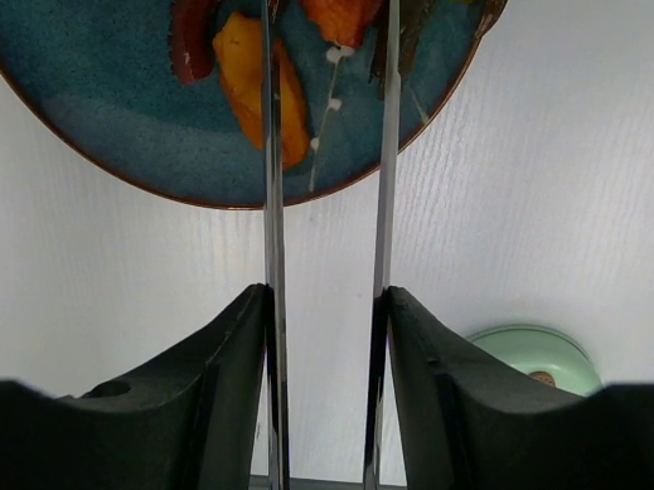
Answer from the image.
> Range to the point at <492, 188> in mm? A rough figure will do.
252 mm
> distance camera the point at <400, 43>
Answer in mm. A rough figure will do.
203 mm
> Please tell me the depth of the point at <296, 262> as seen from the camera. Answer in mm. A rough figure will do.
274 mm
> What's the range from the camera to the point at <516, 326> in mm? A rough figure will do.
288 mm
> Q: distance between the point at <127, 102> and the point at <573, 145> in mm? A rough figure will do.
215 mm
